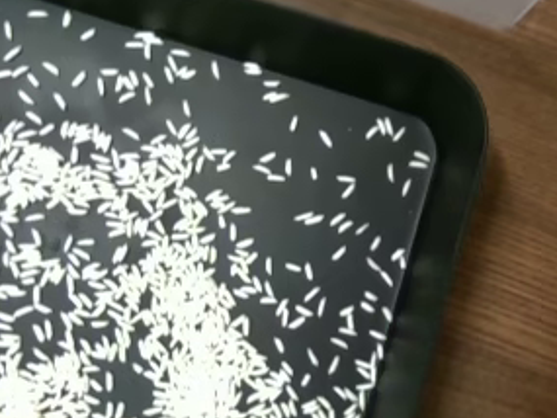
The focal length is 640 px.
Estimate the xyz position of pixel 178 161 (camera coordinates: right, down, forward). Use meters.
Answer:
(-0.034, -0.017, 0.240)

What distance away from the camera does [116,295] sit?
237 mm

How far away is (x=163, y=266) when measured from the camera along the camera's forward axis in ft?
0.776

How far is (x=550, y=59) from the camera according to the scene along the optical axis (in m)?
0.235

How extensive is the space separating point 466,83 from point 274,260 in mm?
92

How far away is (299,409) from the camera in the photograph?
0.748 feet

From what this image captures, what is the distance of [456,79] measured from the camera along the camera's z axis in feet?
0.640

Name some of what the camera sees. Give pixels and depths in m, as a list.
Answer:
- black tray [452, 219]: 0.203 m
- rice [24, 276]: 0.241 m

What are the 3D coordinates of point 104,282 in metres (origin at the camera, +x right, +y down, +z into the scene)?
(-0.059, 0.026, 0.238)

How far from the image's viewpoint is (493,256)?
0.754 feet

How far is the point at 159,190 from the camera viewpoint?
9.42 inches

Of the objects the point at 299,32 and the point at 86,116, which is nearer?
the point at 299,32

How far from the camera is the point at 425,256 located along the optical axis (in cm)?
22.2

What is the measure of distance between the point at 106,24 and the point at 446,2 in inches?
4.88

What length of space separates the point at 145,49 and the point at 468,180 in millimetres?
125

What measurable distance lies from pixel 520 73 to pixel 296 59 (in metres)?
0.087

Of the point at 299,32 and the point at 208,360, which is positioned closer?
the point at 299,32
